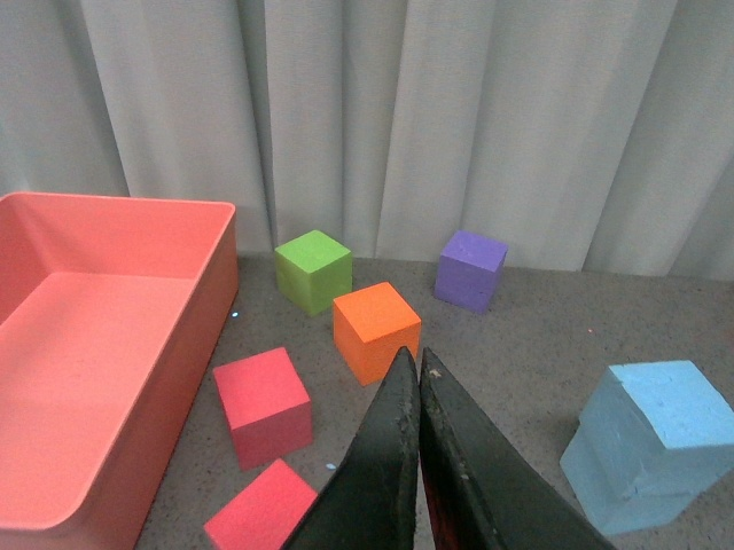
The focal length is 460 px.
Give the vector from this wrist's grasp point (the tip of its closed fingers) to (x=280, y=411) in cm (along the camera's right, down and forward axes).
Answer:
(-7.2, 7.6, 22.8)

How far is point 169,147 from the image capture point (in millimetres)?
516

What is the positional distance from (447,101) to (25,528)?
46.0 centimetres

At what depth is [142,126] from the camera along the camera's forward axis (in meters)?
0.50

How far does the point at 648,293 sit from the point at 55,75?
0.72 m

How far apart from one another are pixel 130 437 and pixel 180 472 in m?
0.10

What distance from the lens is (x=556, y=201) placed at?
1.742 ft

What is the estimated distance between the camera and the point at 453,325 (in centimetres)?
50.2

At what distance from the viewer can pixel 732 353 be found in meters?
0.49

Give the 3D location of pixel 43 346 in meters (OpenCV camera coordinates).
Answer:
(-0.320, 0.064, 0.449)

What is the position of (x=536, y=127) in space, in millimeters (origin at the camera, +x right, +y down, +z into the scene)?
(181, -164, 485)

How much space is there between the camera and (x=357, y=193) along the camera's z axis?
1.819 ft

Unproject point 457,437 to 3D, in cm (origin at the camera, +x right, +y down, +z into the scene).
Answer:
(1.4, 2.5, 7.2)

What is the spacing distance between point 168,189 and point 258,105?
154 millimetres

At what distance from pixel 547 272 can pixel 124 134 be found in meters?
0.54

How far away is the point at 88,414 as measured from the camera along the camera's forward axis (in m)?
0.39

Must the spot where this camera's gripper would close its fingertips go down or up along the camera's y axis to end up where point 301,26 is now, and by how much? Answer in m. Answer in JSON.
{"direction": "up", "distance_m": 0.254}

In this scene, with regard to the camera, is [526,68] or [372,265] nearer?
[526,68]

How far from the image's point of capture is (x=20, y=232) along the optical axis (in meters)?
0.48

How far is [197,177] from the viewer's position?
536 mm

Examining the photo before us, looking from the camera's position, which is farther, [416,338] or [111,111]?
[111,111]

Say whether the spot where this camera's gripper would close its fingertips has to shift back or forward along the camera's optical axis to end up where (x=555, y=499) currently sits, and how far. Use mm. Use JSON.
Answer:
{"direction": "back", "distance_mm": 40}

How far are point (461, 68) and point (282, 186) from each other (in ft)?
0.75

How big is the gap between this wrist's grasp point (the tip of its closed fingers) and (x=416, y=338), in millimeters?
326

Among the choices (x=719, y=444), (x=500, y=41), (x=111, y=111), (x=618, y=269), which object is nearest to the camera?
(x=719, y=444)

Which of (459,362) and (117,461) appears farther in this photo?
(459,362)

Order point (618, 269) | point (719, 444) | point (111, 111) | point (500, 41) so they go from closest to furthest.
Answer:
point (719, 444) < point (500, 41) < point (111, 111) < point (618, 269)
